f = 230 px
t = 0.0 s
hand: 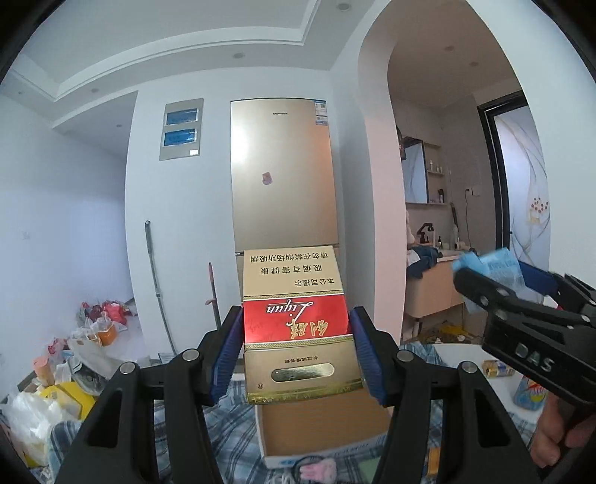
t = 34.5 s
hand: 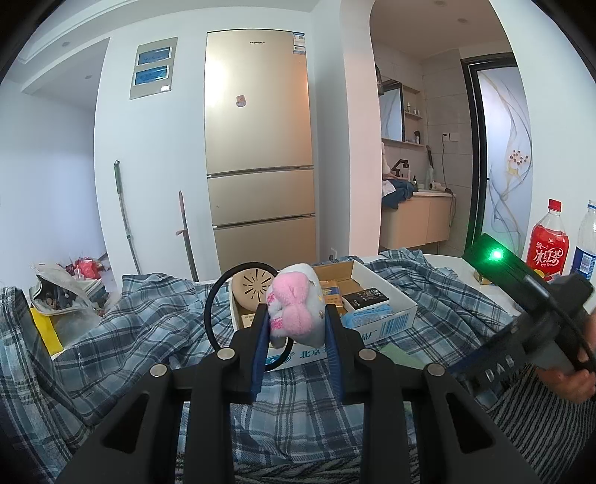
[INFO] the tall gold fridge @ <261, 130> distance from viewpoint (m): 0.96
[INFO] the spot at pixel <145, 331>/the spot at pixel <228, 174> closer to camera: spot at pixel <145, 331>
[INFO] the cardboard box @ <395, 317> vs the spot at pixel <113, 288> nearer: cardboard box @ <395, 317>
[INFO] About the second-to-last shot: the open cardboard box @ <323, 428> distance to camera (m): 0.31
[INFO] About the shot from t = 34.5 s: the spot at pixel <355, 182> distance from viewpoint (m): 1.27
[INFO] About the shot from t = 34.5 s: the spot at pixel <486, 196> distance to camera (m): 1.42
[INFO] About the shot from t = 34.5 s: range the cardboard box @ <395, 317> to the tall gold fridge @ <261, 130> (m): 0.99
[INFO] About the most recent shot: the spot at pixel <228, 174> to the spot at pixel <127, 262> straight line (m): 1.12
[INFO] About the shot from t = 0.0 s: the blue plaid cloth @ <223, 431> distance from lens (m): 0.29
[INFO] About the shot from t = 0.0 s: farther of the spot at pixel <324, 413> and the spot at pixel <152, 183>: spot at pixel <152, 183>
